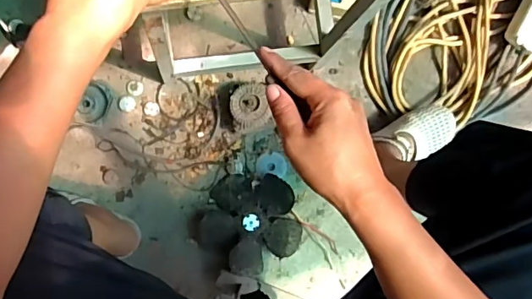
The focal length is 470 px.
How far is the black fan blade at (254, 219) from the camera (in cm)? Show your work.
Edge pixels: (194, 227), (302, 227)
Real size ~ 20.7 cm
Size in pixels = 302 - 194 = 108 px
Depth = focal length * real size / size in pixels = 470 * 20.7 / 108 = 90.1 cm
